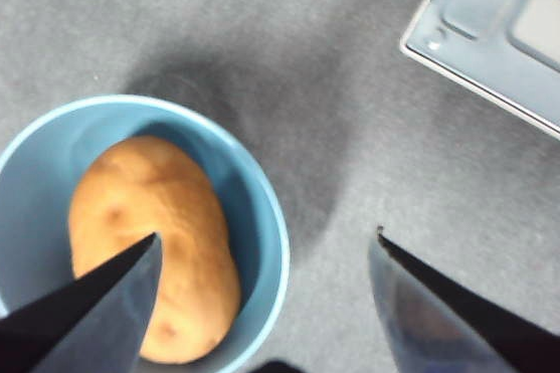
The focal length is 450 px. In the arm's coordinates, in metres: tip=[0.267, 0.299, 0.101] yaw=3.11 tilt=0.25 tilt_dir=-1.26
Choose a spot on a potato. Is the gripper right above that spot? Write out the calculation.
Potato: pixel (180, 263)
Spot straight below the gripper: (276, 216)
Error right in the picture ≈ -0.034 m
Error up in the picture ≈ -0.017 m
Picture right, in the arm's axes = (cos(yaw), sin(yaw)) = (cos(3.11), sin(3.11)) = (-1.000, 0.032)
Picture up, in the arm's axes = (-sin(yaw), cos(yaw)) = (-0.032, -1.000)
Move = error right × picture right + error up × picture up = -0.034 × (-1.000, 0.032) + (-0.017) × (-0.032, -1.000) = (0.035, 0.016) m
New position = tip + move = (0.267, 0.299) + (0.035, 0.016) = (0.302, 0.315) m
Distance to move = √(0.035² + 0.016²) = 0.038 m
Lined up (within 0.02 m)? 0.038 ≥ 0.02, so no
